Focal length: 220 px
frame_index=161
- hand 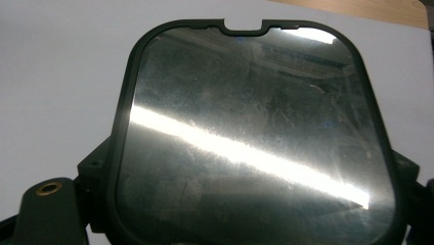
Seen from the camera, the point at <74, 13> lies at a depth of 9.8 in.
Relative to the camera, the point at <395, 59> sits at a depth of 7.4 in.
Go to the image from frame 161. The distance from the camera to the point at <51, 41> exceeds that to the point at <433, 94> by 2.3 in.
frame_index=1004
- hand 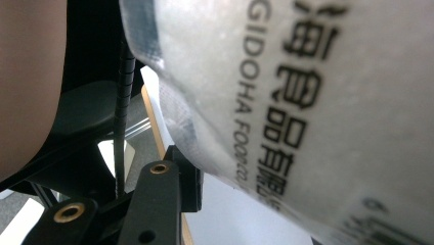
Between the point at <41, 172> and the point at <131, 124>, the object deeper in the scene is the point at <131, 124>.
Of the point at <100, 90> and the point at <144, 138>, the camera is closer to the point at <100, 90>.
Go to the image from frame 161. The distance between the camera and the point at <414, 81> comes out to 6.9 in.
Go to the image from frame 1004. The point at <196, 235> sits 7.6 in from the camera.
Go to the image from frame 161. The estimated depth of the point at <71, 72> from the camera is 8.0 in.
